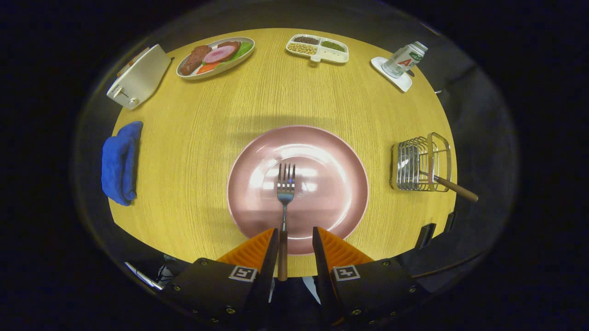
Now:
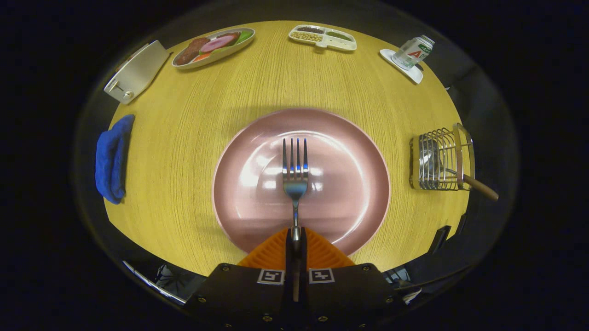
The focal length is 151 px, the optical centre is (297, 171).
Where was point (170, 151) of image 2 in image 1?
[183, 158]
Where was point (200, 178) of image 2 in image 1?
[212, 181]
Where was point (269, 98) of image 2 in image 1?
[269, 113]
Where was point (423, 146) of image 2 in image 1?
[402, 152]
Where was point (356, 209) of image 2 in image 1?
[340, 207]
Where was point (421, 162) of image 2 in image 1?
[399, 166]
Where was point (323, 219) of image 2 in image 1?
[314, 214]
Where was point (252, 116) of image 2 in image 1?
[255, 129]
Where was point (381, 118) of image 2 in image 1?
[365, 129]
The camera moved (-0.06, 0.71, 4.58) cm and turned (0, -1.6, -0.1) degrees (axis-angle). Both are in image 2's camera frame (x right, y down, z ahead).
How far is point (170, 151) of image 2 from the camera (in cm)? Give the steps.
Match in image 1: (183, 158)
Lens distortion: too large to triangulate
Depth ≈ 16.2 cm
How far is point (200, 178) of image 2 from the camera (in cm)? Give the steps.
Match in image 1: (212, 181)
Lens distortion: too large to triangulate
Depth ≈ 16.5 cm
